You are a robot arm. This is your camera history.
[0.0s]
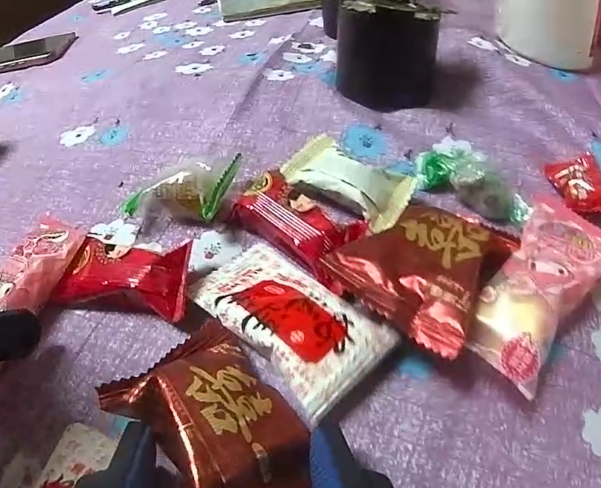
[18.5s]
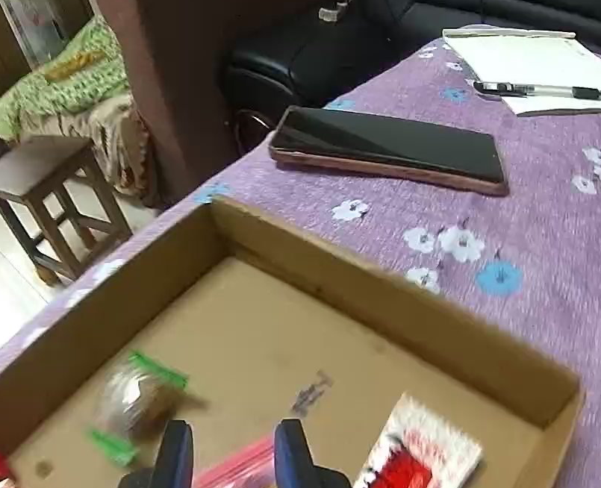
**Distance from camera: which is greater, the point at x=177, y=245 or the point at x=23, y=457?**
the point at x=177, y=245

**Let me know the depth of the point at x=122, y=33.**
109.1 centimeters

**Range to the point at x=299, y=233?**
21.4 centimeters

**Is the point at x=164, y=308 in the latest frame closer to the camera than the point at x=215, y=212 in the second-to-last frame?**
no

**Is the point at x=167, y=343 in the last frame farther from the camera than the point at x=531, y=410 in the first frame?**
yes

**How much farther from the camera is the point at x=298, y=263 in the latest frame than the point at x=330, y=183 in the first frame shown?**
3.2 centimeters

